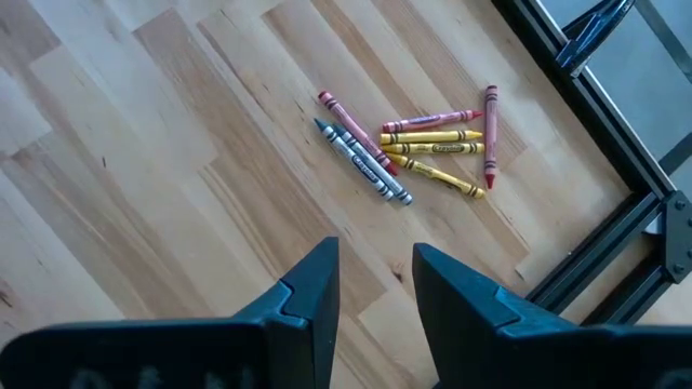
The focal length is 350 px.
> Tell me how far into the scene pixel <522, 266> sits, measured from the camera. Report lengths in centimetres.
31.2 cm
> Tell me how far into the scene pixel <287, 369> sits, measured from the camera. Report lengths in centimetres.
4.6 cm
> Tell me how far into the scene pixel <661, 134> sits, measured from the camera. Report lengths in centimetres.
139.6 cm
